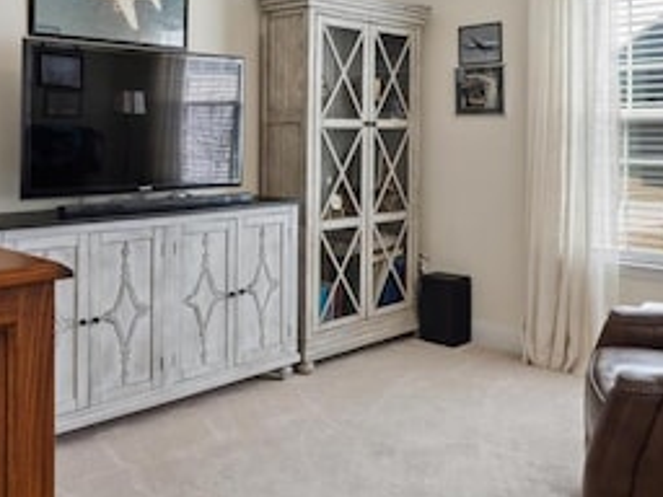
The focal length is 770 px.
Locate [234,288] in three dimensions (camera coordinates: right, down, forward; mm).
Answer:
(-447, 171, 3684)

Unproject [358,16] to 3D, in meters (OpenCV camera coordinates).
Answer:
(0.15, -1.29, 4.13)

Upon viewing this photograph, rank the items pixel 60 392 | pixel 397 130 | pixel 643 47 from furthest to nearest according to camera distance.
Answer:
pixel 397 130
pixel 643 47
pixel 60 392

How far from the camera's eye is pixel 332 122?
13.5ft

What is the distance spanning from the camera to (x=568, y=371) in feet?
13.4

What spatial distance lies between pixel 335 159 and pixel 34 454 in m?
3.25

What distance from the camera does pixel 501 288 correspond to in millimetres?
4471

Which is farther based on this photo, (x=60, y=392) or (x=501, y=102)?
(x=501, y=102)

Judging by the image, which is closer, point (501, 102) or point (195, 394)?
point (195, 394)

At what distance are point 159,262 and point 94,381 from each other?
1.75 ft

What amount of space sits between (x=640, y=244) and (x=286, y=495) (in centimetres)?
229

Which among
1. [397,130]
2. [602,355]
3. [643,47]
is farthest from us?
[397,130]

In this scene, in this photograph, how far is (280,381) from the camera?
3904mm

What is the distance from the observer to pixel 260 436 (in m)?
3.23

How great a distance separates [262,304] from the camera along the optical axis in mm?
3820

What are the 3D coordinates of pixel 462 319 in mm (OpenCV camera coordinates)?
(767, 395, 4545)

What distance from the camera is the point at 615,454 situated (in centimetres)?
203

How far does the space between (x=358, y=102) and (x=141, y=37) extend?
1241mm

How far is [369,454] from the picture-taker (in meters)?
3.05

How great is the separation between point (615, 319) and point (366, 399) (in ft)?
4.38

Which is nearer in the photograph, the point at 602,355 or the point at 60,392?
the point at 602,355

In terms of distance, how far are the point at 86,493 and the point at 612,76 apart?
9.91 ft

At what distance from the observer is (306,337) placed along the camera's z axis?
4061mm
